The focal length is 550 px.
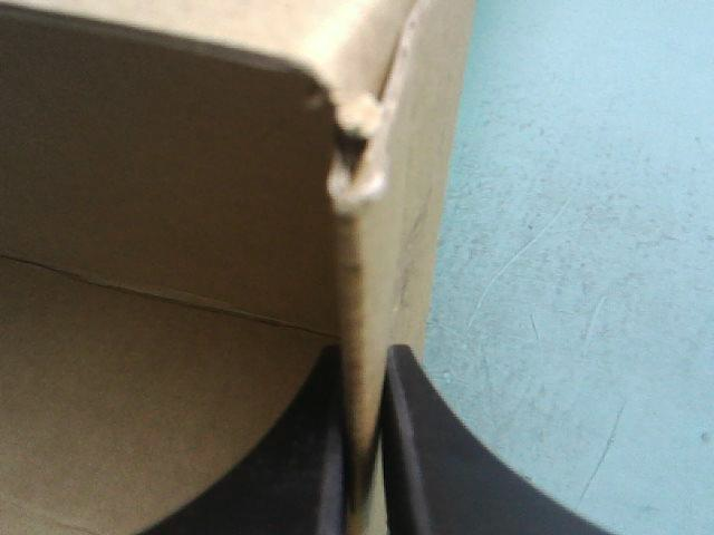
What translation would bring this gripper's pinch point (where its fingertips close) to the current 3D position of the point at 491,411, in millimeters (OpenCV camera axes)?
(55, 38, 107)

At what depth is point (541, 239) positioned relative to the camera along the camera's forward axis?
0.28 m

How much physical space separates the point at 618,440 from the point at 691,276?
0.302ft

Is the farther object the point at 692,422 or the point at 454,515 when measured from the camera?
the point at 692,422

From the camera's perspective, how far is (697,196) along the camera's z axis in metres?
0.29

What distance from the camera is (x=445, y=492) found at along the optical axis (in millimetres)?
68

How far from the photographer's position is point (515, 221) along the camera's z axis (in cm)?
28.4

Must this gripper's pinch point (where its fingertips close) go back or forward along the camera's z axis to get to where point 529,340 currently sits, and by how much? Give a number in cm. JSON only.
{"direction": "forward", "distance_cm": 12.4}

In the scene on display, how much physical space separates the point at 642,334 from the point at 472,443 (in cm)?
19.8

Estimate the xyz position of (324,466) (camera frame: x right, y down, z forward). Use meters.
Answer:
(-0.004, 0.030, 0.075)

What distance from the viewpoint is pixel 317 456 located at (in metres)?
0.08

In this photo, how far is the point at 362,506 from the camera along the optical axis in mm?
100

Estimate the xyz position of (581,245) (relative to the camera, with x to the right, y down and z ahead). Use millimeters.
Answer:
(112, 2, 274)

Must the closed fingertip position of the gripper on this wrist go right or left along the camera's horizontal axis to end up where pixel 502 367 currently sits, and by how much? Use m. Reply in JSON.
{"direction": "right", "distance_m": 0.062}

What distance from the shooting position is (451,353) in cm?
24.4

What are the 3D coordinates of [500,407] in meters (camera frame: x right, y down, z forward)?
(0.060, 0.069, 0.230)

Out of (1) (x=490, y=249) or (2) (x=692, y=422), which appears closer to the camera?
(2) (x=692, y=422)

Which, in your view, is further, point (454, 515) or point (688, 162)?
point (688, 162)

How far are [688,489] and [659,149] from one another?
0.18 m

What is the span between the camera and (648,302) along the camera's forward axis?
25.5 cm

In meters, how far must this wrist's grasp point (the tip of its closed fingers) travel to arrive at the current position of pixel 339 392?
0.03

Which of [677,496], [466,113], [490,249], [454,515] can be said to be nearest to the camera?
[454,515]

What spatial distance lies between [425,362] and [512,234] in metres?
0.08

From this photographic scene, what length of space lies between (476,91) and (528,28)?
72mm

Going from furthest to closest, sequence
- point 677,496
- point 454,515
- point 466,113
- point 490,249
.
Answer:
1. point 466,113
2. point 490,249
3. point 677,496
4. point 454,515

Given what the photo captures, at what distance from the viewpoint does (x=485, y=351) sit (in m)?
0.24
